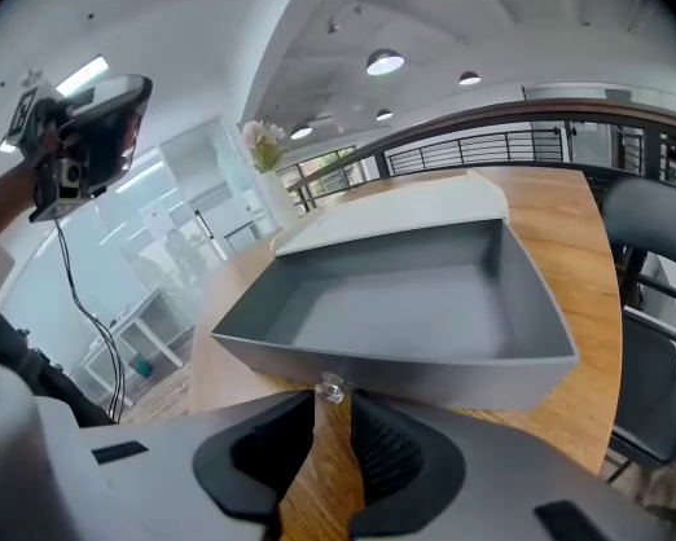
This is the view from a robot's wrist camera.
Can you tell if the point at [377, 293] is more than 90 mm away from the camera? Write 1 for yes and 0 for no. 1
Please tell me the depth of the point at [354, 130] as seen from the camera. ~6097 mm
Let me know the depth of the point at [487, 146]. ~5024 mm
the depth at the point at [321, 331]? ~182 mm
Which of the point at [298, 166] and the point at [267, 330] is the camera farther from? The point at [298, 166]
depth of the point at [216, 352] ~252 mm
